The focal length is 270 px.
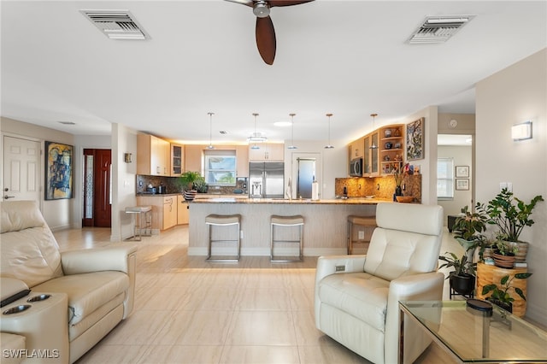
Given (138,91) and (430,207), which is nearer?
(430,207)

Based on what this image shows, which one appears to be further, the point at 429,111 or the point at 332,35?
the point at 429,111

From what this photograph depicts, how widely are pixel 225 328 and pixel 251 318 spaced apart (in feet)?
0.91

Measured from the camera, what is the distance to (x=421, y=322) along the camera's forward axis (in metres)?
1.49

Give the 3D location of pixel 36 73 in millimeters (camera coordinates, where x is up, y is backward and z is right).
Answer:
(1224, -3006, -2664)

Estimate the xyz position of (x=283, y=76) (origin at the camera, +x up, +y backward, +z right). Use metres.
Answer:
(1.22, -3.08, 0.11)

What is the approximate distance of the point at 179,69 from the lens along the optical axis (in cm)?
292

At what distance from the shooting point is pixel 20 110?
15.5 ft

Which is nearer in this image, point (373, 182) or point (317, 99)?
point (317, 99)

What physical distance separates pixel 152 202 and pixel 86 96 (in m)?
3.19

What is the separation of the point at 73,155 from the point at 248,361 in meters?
7.50

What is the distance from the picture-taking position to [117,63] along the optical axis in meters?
2.78

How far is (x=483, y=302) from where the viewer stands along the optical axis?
176cm

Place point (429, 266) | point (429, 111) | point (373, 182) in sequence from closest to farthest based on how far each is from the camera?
1. point (429, 266)
2. point (429, 111)
3. point (373, 182)

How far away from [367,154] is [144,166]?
5329mm

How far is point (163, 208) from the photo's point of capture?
21.4 feet

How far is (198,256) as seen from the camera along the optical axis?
178 inches

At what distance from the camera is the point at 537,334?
144 cm

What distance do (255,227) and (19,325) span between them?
3.42 meters

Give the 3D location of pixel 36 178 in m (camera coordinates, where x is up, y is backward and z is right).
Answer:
(0.09, -6.00, -5.31)

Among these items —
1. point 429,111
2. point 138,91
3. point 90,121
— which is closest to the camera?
point 138,91

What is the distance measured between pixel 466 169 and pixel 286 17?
868cm

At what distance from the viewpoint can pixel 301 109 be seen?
178 inches
